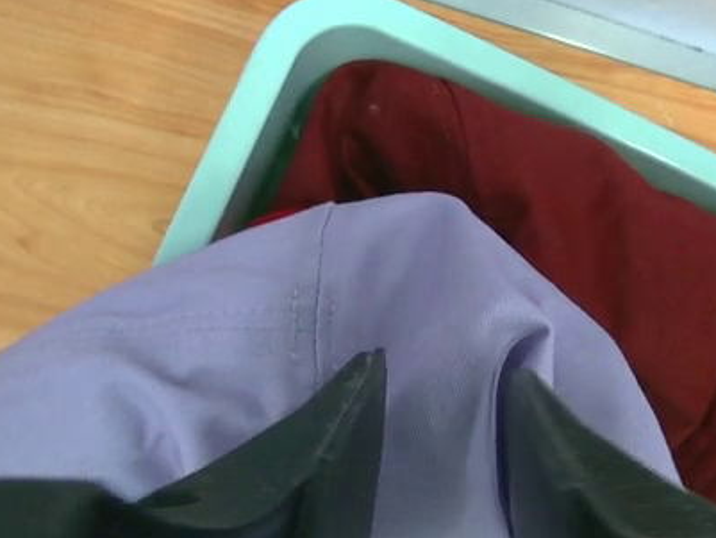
Question: How far is the spot at pixel (222, 54) from me, looking through this camera?
Options: 40.1 in | 28.3 in | 14.1 in | 20.0 in
Answer: 14.1 in

Question: distance from camera to the spot at pixel (407, 95)?
Options: 8.5 in | 4.7 in
Answer: 8.5 in

Question: How far is the spot at pixel (245, 33) from where the picture was taken?
Options: 14.2 in | 3.0 in | 6.5 in
Answer: 14.2 in

Question: What's the depth to the spot at pixel (245, 492)?
Options: 1.7 in | 3.1 in
Answer: 3.1 in

Question: Tell me how far into the scene the spot at pixel (304, 304) sits, measured from the camera.
Options: 14.0 in | 3.2 in | 1.5 in | 6.6 in
Answer: 6.6 in

Question: The spot at pixel (222, 54) to the spot at pixel (200, 279), how far?
Options: 4.1 in | 5.9 in | 8.6 in
Answer: 8.6 in

